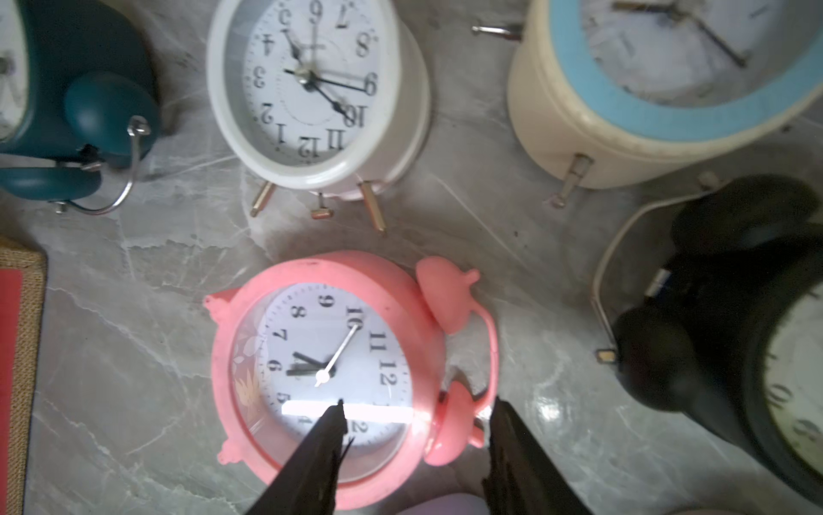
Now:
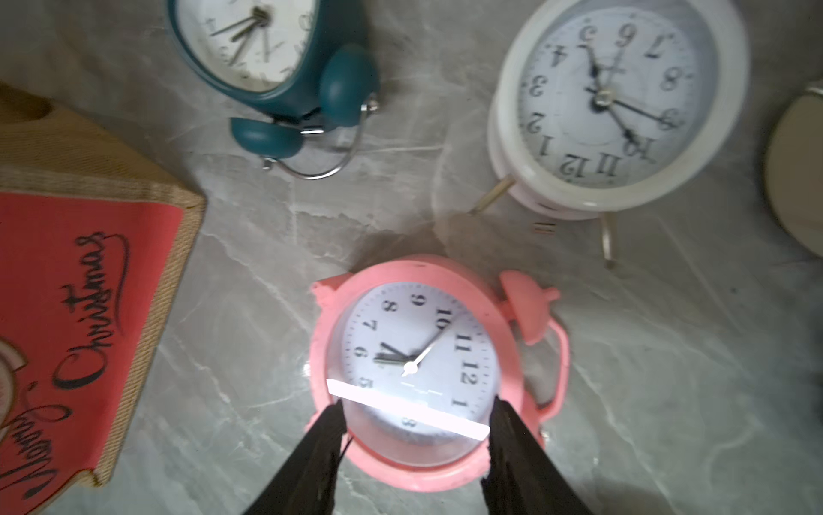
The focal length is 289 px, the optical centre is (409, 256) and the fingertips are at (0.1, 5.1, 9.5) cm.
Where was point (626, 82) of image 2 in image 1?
[329, 57]
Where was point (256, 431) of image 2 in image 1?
[140, 477]
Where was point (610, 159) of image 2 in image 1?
[335, 133]
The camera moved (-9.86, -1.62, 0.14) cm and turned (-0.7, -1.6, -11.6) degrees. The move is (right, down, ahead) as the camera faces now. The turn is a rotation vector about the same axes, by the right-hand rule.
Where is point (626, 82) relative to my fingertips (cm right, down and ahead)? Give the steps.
Same point in image 1: (329, 57)
Lens distortion: small
Without the rotation = (329, 57) rotated by (0.7, 1.6, 11.6) degrees = (379, 42)
Parallax in x = 379 − 626 = -247 px
Pixels from centre = 379 − 409 = -30 px
Depth = (focal length × move right − pixels from centre × move ahead) ÷ parallax = (289 × (-9.86) − (-30) × 0.14) ÷ (-247) = (-2849.54 − (-4.2)) ÷ (-247) = -2845.34 ÷ (-247) = 11.5 cm
Right of the camera ≈ 8.7 cm
Down from the camera ≈ -6.5 cm
Offset = (right, down, depth) − fingertips = (8.7, -6.5, 11.5) − (0.1, 5.1, 9.5) = (8.6, -11.6, 2.0) cm
Between the fingers? no
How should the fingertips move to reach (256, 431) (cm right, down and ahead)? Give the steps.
Same point in image 1: (140, 477)
Lens distortion: small
Without the rotation = (140, 477) rotated by (0.7, 1.6, 11.6) degrees = (120, 410)
Parallax in x = 120 − 256 = -136 px
Pixels from centre = 120 − 409 = -289 px
Depth = (focal length × move right − pixels from centre × move ahead) ÷ parallax = (289 × (-9.86) − (-289) × 0.14) ÷ (-136) = (-2849.54 − (-40.46)) ÷ (-136) = -2809.08 ÷ (-136) = 20.7 cm
Right of the camera ≈ -11.0 cm
Down from the camera ≈ 11.7 cm
Offset = (right, down, depth) − fingertips = (-11.0, 11.7, 20.7) − (0.1, 5.1, 9.5) = (-11.1, 6.6, 11.2) cm
Between the fingers? no
